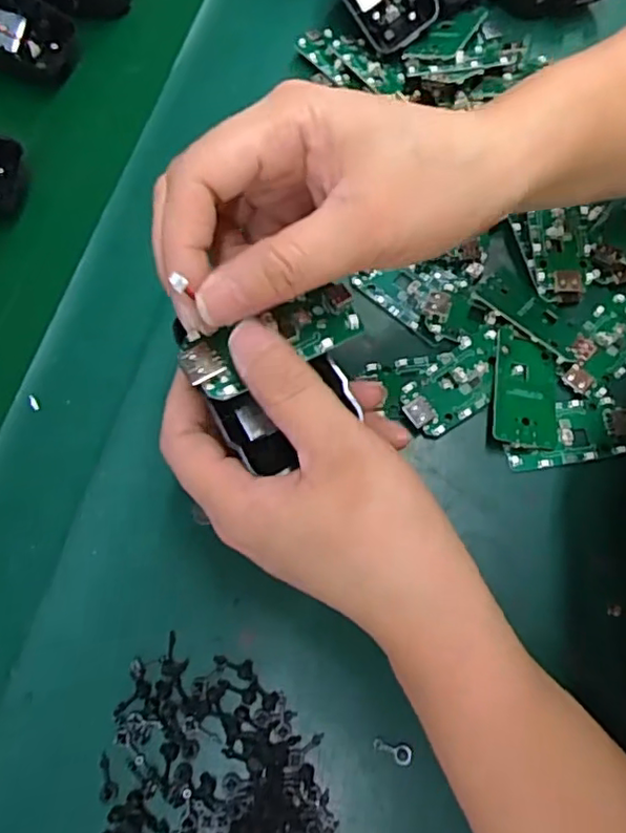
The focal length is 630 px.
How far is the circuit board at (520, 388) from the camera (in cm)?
30.2
